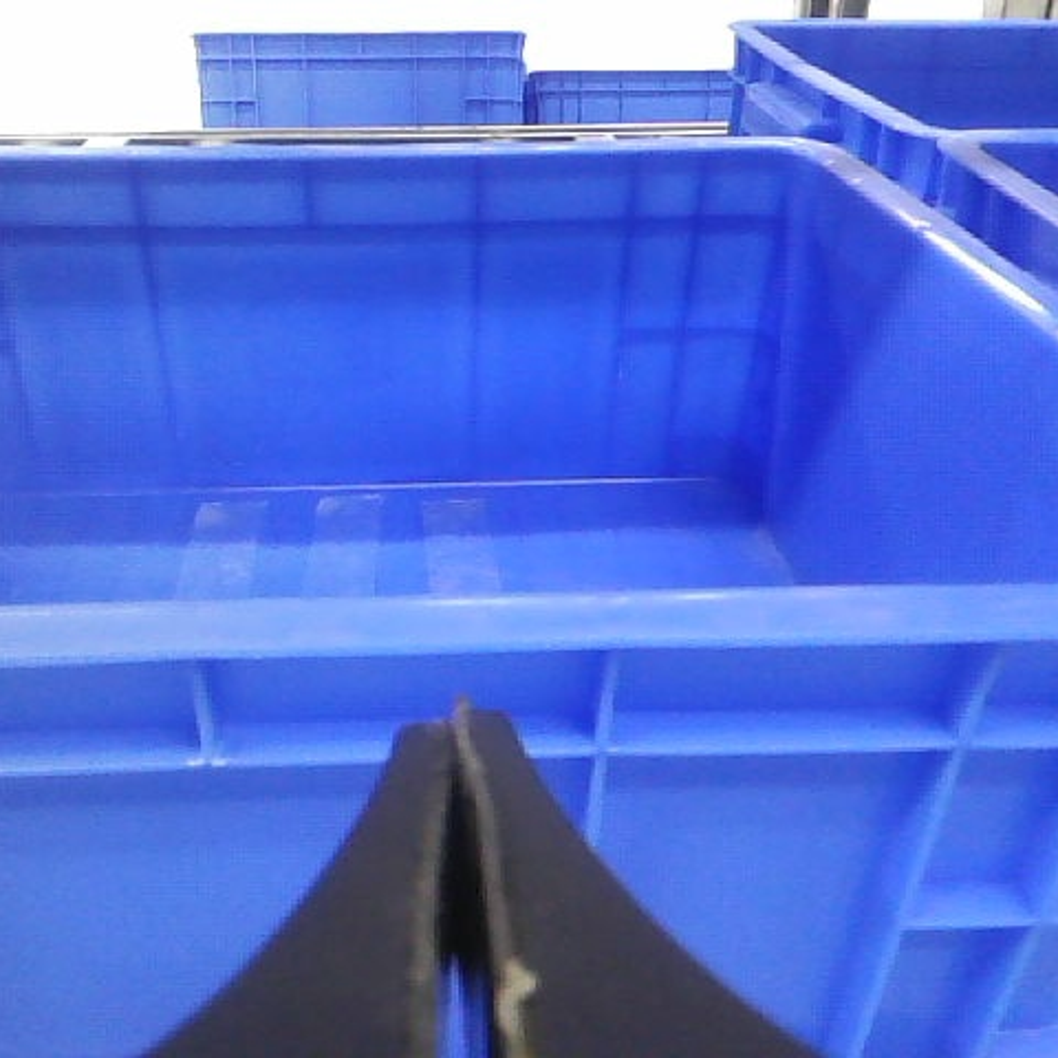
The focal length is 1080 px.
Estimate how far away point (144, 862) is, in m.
0.195
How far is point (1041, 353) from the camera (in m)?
0.271
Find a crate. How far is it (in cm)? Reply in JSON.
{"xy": [261, 78], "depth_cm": 108.7}
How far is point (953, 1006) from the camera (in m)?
0.228
